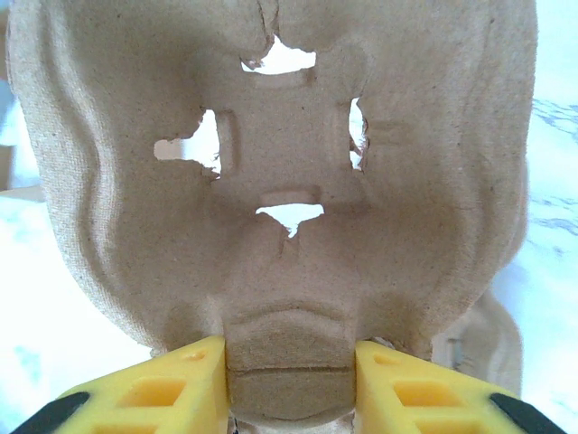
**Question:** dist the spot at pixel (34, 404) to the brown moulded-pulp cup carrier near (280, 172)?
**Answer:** Best guess: 45.2 cm.

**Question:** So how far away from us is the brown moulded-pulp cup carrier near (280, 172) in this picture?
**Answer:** About 11.5 cm.

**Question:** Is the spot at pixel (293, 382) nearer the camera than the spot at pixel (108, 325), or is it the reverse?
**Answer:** Looks like the spot at pixel (293, 382).

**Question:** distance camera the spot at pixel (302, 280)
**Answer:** Approximately 8.9 cm.

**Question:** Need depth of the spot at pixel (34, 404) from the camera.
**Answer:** It's about 39.2 cm away.

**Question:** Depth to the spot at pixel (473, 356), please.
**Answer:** Approximately 23.4 cm.

